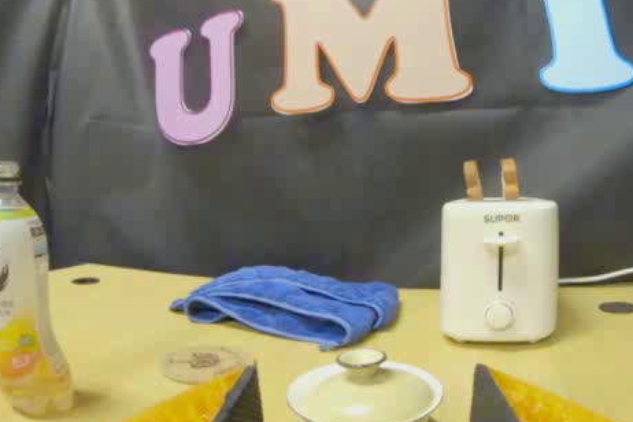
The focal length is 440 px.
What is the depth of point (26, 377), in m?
0.226
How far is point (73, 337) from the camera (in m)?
0.434
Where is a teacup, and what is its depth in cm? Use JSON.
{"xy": [365, 414], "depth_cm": 21.6}
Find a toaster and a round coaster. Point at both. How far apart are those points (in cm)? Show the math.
Toaster: at (498, 270), depth ≈ 46.5 cm
Round coaster: at (203, 363), depth ≈ 39.9 cm
Gap in the image plane ≈ 32.8 cm
Depth gap = 46.5 - 39.9 = 6.6 cm
Total distance = √(gap in the image plane² + depth gap²) = √(32.8² + 6.6²) = 33.5 cm
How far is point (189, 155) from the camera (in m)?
0.951
